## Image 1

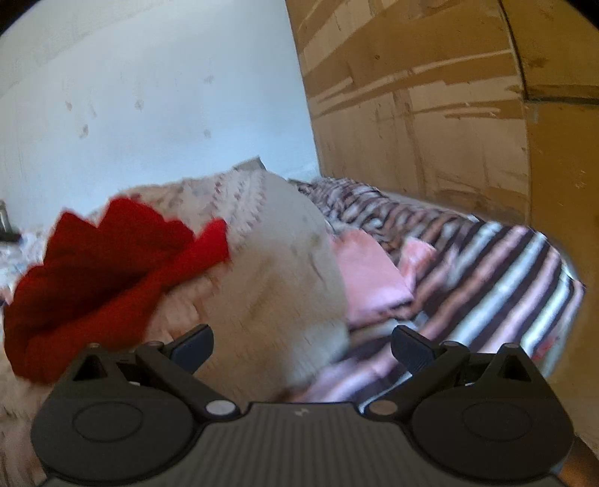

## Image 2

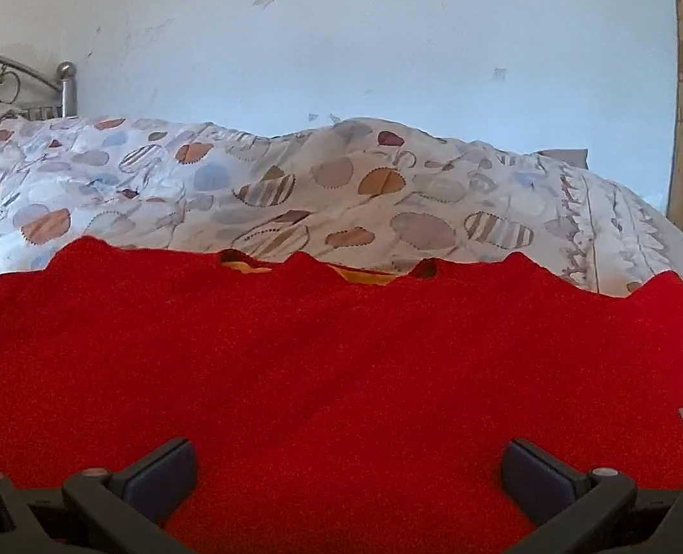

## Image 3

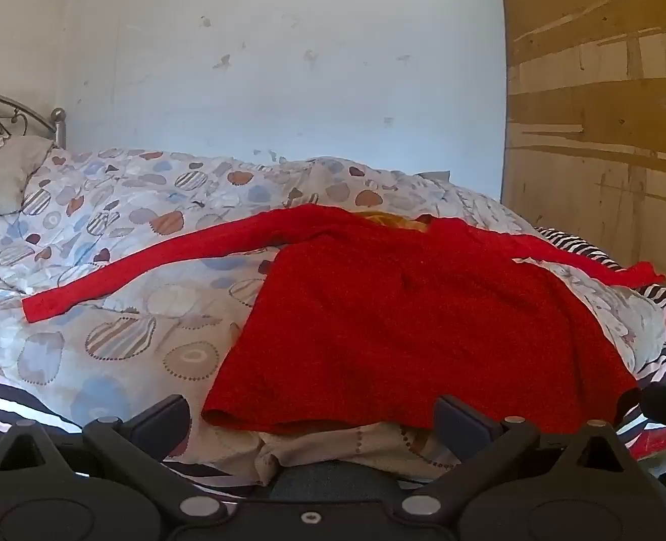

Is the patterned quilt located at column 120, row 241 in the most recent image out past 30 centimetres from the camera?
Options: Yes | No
Yes

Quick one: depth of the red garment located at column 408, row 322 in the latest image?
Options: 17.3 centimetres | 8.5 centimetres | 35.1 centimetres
35.1 centimetres

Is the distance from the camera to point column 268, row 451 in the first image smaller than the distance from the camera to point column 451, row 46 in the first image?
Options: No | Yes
Yes

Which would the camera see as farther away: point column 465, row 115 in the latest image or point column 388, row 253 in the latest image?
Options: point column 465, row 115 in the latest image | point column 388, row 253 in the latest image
point column 465, row 115 in the latest image

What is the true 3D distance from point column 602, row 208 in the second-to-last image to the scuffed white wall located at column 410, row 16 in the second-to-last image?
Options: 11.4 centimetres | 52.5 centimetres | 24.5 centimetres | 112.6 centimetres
112.6 centimetres

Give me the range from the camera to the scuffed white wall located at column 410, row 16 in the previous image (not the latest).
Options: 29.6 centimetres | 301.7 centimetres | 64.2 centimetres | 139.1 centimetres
139.1 centimetres

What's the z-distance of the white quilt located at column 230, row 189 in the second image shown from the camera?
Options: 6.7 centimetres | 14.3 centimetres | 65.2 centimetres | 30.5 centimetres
65.2 centimetres

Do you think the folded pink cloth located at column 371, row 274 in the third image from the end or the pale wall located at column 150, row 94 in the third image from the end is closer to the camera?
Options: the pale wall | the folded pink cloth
the folded pink cloth

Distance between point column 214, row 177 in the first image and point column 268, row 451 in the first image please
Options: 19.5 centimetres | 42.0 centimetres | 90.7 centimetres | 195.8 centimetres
90.7 centimetres

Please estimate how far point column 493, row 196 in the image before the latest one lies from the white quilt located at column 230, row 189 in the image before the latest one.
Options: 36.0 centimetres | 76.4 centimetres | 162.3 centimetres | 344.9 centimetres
36.0 centimetres

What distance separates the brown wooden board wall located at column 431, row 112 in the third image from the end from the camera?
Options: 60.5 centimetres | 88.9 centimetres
60.5 centimetres

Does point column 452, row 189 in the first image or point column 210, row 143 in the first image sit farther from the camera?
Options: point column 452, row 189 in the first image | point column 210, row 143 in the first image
point column 210, row 143 in the first image

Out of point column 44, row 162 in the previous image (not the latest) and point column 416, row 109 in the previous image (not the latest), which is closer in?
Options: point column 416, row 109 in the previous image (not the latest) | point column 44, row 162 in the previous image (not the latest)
point column 44, row 162 in the previous image (not the latest)

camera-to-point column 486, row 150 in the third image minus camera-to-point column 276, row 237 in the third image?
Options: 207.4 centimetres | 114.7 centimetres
114.7 centimetres

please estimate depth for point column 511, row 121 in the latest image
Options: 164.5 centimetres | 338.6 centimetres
164.5 centimetres

